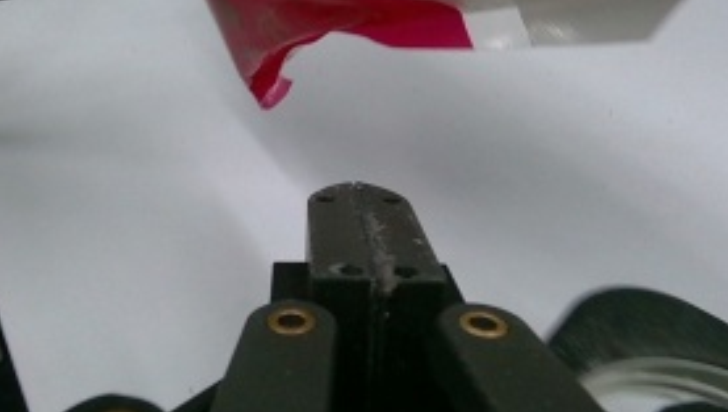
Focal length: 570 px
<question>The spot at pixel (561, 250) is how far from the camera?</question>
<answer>~0.242 metres</answer>
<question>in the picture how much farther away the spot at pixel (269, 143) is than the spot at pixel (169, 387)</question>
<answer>~0.095 metres</answer>
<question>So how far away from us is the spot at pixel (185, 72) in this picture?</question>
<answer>~0.326 metres</answer>
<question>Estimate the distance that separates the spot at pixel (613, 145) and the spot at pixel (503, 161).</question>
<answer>~0.059 metres</answer>
